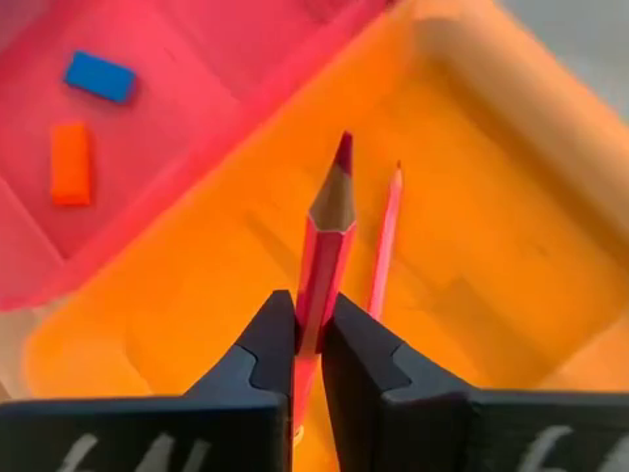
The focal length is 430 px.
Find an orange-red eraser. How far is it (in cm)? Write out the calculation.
Pixel: (71, 135)
Opposite edges: (70, 122), (70, 205)
Apparent size = 205 - 122 = 83 px
True size: about 5.2 cm
Depth = focal length * true size / apparent size = 430 * 5.2 / 83 = 26.9 cm
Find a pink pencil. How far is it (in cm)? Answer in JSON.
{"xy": [395, 197], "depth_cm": 23.2}
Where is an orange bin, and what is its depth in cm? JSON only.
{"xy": [537, 264], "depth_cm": 22.0}
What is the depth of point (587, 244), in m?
0.22
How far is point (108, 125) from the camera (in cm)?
26.8
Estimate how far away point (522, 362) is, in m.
0.22
